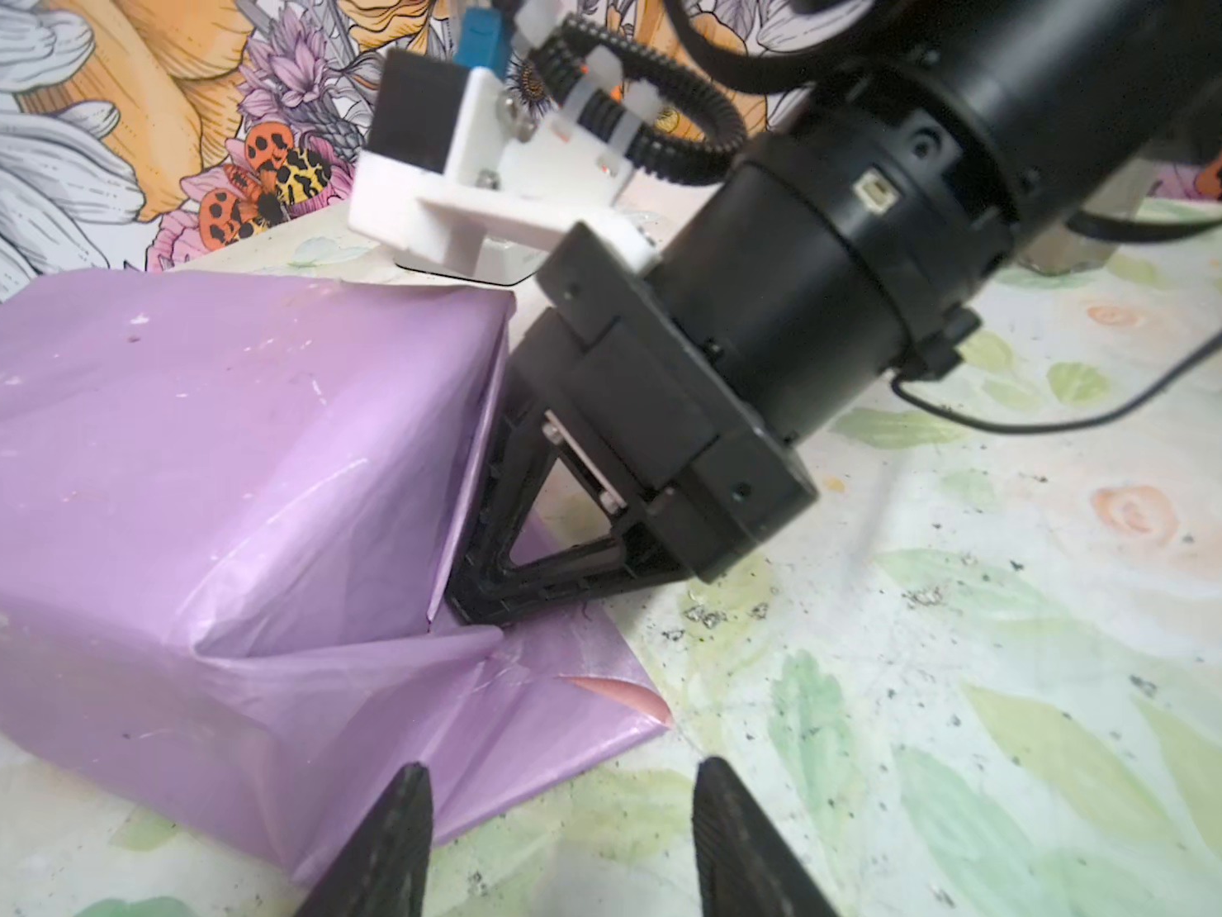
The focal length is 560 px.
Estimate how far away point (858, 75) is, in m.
0.108
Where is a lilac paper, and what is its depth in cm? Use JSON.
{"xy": [130, 490], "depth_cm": 11.6}
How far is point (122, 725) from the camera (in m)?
0.112
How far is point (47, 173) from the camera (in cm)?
42.2
